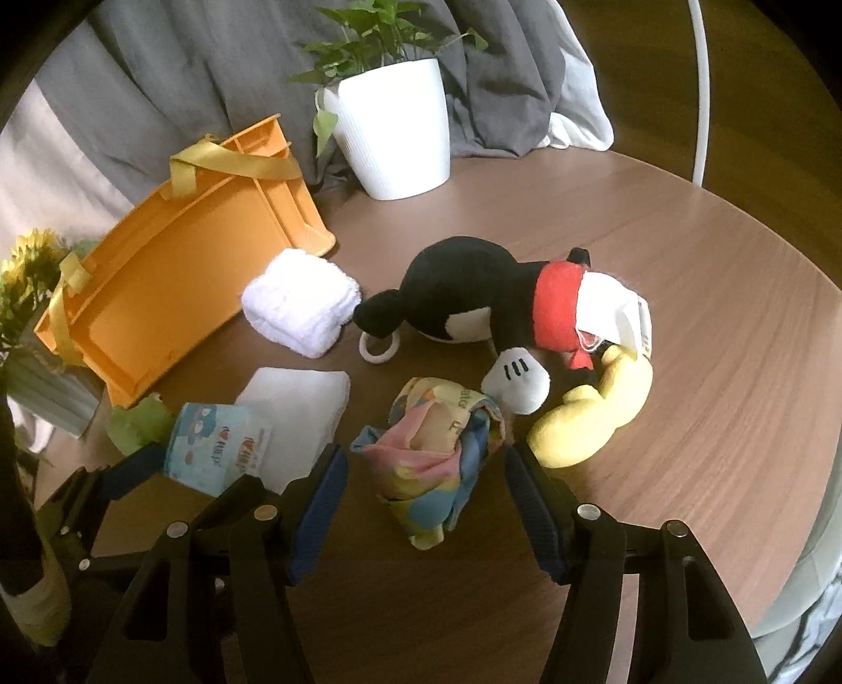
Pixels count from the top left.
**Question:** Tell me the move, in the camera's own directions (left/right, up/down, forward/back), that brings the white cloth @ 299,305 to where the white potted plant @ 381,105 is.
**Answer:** Right 3.2 centimeters, up 20.8 centimeters and forward 5.4 centimeters

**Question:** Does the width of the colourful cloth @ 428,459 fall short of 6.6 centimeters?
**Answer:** Yes

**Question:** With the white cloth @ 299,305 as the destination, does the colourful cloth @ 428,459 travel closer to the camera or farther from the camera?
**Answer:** Farther

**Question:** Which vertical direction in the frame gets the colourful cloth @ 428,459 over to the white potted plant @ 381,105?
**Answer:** Up

